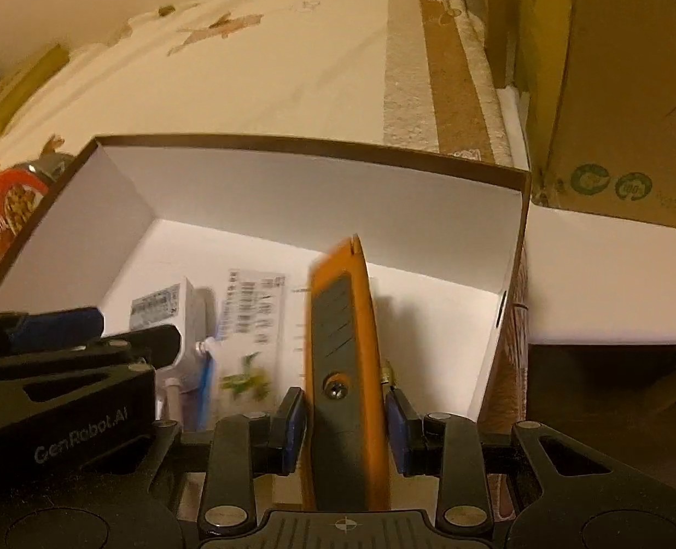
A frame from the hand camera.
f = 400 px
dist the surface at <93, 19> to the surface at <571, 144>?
1214 millimeters
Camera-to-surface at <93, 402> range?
79 millimeters
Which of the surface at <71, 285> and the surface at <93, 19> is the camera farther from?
the surface at <93, 19>
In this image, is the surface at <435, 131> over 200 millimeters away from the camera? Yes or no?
yes
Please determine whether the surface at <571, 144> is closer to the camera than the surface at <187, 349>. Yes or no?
no
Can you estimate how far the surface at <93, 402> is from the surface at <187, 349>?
183 millimeters
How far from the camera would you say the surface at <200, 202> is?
327 millimeters
